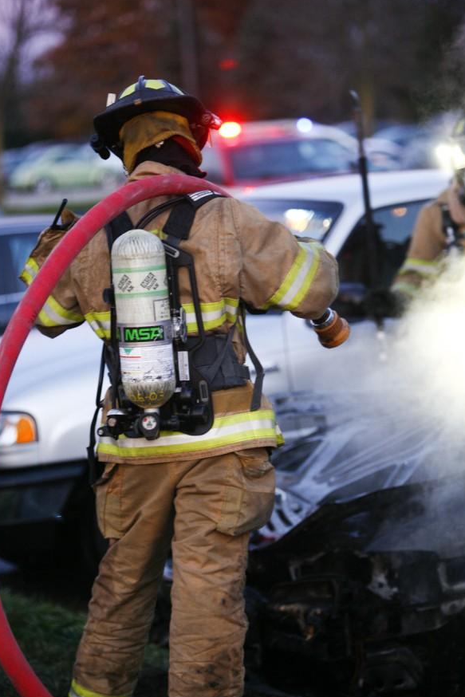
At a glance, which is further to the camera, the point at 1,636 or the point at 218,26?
the point at 218,26

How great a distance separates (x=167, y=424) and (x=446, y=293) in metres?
2.47

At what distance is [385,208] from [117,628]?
3.21m

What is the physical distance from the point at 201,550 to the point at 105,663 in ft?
1.69

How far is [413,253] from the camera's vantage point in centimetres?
541

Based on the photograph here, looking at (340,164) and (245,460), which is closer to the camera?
(245,460)

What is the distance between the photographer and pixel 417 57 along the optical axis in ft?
85.2

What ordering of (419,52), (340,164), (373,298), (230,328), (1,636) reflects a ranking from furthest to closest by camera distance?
(419,52) > (340,164) > (373,298) > (230,328) > (1,636)

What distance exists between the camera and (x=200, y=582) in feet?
10.0

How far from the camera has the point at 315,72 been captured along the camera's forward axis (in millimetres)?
29985

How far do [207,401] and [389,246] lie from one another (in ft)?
9.67

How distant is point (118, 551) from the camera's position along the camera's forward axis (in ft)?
10.7

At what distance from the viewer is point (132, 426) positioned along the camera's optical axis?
3.16m

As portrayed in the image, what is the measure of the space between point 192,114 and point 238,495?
1185 millimetres

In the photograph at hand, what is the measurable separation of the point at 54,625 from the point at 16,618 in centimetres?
19

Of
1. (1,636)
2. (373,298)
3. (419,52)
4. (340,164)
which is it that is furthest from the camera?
(419,52)

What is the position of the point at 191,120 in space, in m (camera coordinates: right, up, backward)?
(-0.13, 0.72, -3.38)

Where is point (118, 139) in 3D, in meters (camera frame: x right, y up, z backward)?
(-0.37, 0.67, -3.47)

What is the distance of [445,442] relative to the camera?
398 centimetres

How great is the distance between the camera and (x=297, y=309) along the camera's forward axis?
10.5ft

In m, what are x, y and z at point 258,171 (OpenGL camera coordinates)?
(0.28, 1.87, -11.39)

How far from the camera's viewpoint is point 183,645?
3044 mm

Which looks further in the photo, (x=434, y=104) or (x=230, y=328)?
(x=434, y=104)
